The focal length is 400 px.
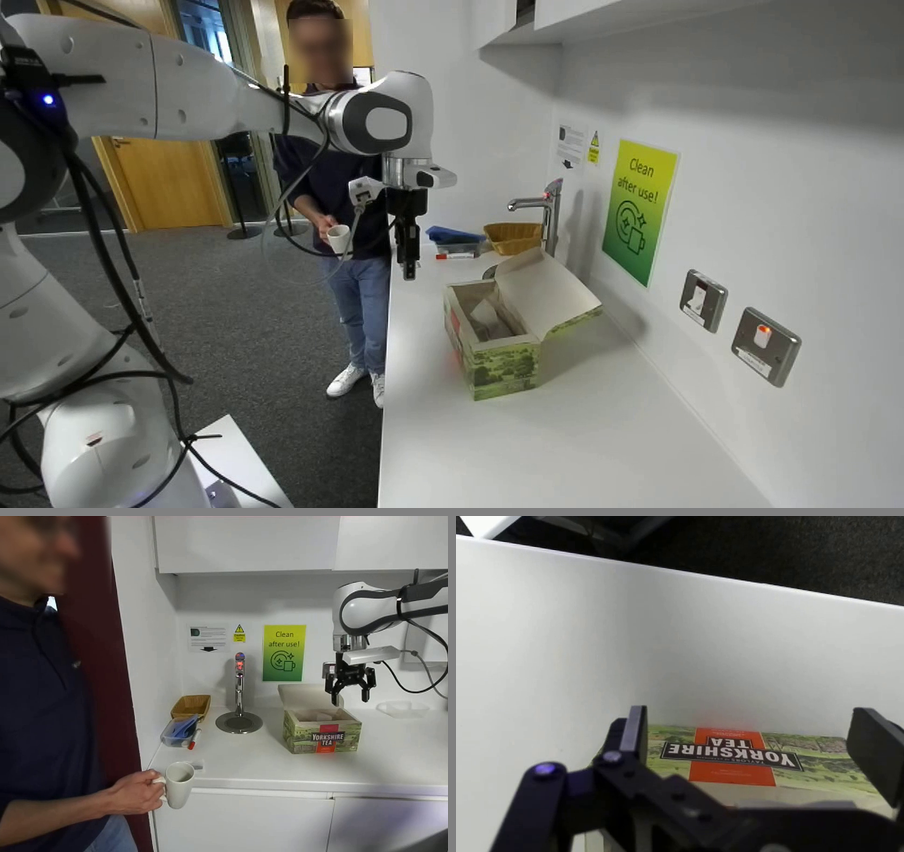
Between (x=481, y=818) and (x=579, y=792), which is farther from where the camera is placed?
(x=481, y=818)

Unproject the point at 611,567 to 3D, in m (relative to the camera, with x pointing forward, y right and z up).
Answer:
(0.403, -0.070, 0.119)

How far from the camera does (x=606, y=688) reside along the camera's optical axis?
1.440 feet

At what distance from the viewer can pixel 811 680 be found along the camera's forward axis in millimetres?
414

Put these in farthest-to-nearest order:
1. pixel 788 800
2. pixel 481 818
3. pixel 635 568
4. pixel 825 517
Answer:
pixel 825 517, pixel 481 818, pixel 635 568, pixel 788 800

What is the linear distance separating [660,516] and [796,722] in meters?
0.954

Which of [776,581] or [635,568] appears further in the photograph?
[776,581]

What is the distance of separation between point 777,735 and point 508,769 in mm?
321

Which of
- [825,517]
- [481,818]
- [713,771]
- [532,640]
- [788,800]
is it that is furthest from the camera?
[825,517]

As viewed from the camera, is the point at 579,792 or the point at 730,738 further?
the point at 730,738

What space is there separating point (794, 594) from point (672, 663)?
0.143m

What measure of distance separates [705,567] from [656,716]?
3.142ft

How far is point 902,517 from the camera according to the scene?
1.209 m

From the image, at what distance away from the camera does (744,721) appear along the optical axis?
434mm

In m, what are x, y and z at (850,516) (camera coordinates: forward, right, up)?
(1.219, 0.530, 0.521)

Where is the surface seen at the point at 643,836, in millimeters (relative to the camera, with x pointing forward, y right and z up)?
(97, -9, -37)

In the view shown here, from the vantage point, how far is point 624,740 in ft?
0.426

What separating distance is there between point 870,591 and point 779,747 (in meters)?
1.083

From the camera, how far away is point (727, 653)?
1.362ft

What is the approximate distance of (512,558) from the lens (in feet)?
1.348

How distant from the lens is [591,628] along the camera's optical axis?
1.385 feet

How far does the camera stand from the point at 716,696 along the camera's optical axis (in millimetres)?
429

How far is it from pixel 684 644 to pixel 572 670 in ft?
0.421
